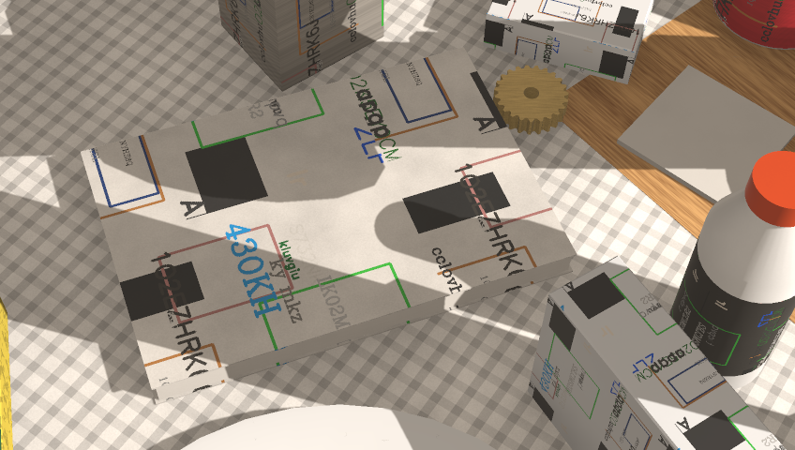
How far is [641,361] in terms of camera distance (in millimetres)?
526

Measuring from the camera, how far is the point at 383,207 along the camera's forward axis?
2.170 feet

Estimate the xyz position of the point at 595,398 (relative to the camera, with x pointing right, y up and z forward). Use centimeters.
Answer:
(8.6, -7.6, 55.2)

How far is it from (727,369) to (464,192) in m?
0.162

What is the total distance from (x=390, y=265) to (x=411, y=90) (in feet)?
0.384

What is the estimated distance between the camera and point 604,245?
2.200 feet

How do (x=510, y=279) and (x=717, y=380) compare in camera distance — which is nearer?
(x=717, y=380)

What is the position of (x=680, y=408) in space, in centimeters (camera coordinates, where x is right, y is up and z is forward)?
(11.5, -7.4, 51.4)

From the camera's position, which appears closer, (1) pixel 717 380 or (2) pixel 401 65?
(1) pixel 717 380

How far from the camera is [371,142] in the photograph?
686 millimetres

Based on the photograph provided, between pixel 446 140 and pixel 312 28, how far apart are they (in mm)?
98

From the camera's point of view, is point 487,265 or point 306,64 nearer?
point 487,265

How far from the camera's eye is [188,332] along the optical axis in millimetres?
617

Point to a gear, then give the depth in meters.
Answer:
[531,99], 0.711 meters

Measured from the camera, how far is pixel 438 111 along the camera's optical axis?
0.699 metres

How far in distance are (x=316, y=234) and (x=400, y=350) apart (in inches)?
2.92

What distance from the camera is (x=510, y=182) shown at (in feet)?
2.205

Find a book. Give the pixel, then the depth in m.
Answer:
(319, 220), 0.656 m

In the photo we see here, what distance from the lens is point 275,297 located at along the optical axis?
62.9 centimetres
